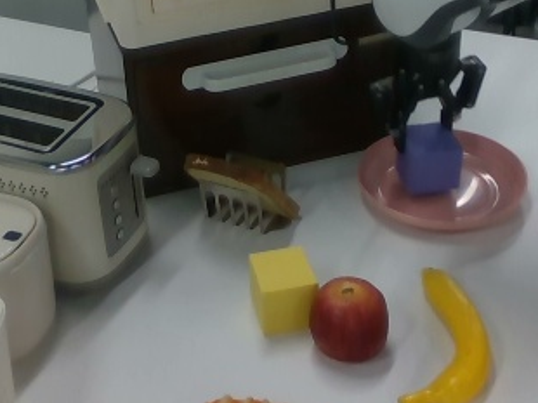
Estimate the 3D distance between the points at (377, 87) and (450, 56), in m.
0.089
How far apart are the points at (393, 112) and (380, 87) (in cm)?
5.6
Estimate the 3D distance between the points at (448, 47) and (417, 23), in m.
0.186
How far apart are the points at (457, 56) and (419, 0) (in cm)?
22.6
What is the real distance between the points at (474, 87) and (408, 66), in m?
0.104
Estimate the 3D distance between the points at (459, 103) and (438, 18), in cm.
29.9
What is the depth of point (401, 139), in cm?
126.1
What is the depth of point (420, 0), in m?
0.976
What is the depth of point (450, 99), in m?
1.231
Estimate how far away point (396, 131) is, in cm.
125.3
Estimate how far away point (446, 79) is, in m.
1.208
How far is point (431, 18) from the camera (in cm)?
98.0
